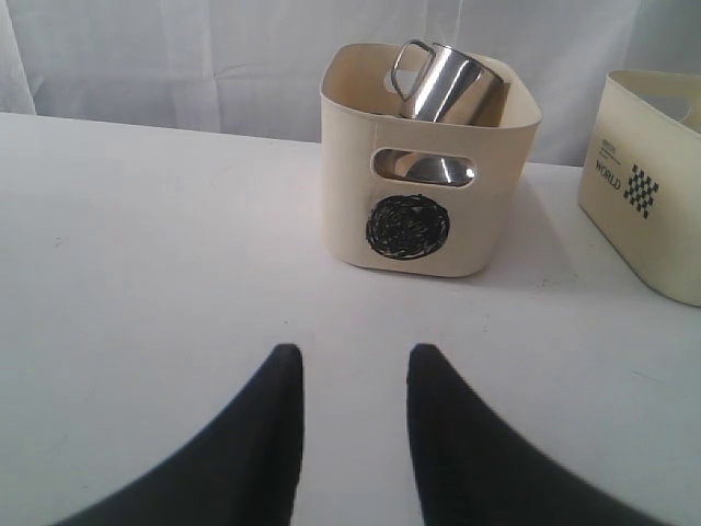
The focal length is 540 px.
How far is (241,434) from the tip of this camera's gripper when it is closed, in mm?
43

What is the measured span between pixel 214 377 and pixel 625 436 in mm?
263

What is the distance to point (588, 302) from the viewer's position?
46.4cm

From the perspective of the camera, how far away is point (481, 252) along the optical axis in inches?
18.18

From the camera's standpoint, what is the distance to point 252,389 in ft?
0.314

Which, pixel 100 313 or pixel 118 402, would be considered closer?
pixel 118 402

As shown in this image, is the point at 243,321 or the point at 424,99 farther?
the point at 424,99

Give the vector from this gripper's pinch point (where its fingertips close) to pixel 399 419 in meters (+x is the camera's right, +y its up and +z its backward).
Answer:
(0.030, -0.080, -0.216)

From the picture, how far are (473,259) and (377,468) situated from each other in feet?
0.701

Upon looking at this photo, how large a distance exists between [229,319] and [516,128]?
9.91 inches

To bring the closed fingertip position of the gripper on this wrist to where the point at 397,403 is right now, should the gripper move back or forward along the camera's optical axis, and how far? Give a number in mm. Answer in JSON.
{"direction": "forward", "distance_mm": 226}

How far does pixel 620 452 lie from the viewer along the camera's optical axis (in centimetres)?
33.0

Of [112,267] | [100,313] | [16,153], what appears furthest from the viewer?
[16,153]

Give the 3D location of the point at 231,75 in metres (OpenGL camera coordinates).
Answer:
(-0.159, 0.221, -0.733)

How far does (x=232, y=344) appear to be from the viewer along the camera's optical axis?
37.9 cm

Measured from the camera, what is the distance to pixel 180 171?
61.8 cm

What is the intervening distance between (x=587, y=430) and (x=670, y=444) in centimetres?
5.1

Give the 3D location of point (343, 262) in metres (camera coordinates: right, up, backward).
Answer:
(-0.005, -0.021, -0.483)

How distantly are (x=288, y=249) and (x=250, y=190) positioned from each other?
127 millimetres

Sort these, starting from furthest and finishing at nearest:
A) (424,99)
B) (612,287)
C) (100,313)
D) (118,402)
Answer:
(424,99) > (612,287) > (100,313) > (118,402)

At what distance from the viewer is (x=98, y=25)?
712mm

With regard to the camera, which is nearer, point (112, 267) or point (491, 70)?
point (112, 267)

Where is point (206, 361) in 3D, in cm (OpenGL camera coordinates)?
(-9.5, -8.2, -36.3)

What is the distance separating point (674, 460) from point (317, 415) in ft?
0.710

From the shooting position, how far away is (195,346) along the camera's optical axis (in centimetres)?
37.5

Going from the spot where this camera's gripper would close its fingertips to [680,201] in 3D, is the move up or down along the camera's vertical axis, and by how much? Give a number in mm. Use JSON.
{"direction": "up", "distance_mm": 62}

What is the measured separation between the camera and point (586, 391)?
0.371m
